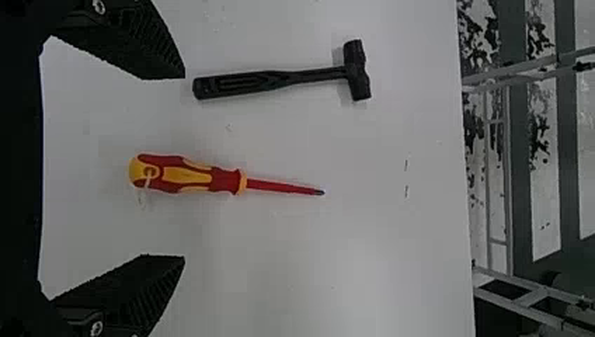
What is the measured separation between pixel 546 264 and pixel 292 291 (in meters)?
2.575

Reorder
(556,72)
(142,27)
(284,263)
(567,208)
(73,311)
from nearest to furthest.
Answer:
(73,311) → (142,27) → (284,263) → (556,72) → (567,208)

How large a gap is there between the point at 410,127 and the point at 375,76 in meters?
0.090

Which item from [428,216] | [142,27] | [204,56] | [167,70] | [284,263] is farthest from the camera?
[428,216]

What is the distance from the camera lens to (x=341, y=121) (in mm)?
372

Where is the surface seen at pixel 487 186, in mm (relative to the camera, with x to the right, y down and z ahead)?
(1015, 101, 1615)

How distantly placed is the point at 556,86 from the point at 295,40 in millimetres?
2652

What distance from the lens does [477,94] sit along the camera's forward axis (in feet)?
5.699

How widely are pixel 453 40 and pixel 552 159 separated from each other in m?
2.317

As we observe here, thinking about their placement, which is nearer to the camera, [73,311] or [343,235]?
[73,311]

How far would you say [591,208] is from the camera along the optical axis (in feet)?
8.159

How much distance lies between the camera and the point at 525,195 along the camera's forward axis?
78.29 inches

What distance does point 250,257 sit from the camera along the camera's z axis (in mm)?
318

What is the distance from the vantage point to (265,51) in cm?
32.4

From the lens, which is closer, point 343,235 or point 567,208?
point 343,235

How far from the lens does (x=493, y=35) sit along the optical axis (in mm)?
1796

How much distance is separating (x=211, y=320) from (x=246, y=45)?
0.919 feet

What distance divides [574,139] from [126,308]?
312.4 cm

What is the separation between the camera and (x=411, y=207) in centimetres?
43.1

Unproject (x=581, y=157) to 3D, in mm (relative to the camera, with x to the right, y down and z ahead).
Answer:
(2252, -73, 2393)

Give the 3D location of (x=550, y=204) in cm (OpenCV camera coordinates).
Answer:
(181.2, 26.7, 215.8)

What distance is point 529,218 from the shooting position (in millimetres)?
2017

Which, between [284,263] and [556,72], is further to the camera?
[556,72]
